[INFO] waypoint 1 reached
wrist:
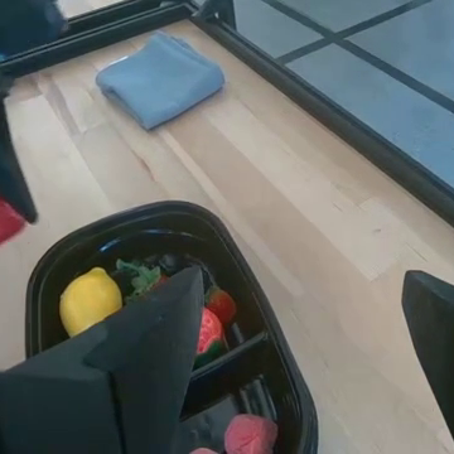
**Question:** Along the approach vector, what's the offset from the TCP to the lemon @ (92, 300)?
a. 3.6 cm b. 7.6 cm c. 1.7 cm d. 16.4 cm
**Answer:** d

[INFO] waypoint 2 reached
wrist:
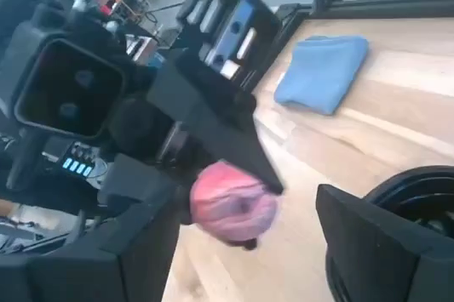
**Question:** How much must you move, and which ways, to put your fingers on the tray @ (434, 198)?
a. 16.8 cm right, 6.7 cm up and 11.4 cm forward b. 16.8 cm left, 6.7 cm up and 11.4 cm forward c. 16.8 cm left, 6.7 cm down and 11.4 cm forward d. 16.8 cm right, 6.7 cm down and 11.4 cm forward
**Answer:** d

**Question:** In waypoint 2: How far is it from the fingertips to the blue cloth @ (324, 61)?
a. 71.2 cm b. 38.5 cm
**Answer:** b

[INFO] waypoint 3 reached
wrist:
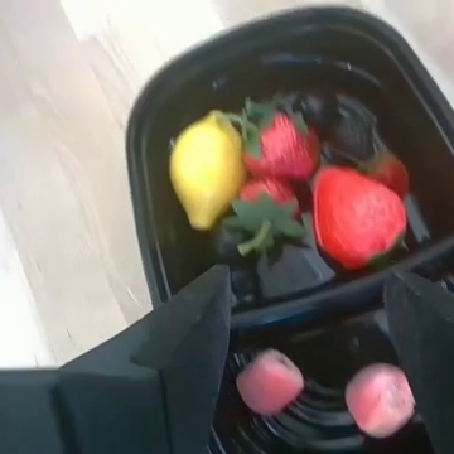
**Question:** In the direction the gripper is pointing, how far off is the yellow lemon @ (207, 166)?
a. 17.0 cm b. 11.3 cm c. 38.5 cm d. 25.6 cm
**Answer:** b

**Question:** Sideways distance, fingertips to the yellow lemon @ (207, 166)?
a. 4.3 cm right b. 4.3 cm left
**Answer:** b

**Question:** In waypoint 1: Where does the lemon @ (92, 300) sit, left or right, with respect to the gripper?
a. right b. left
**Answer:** b

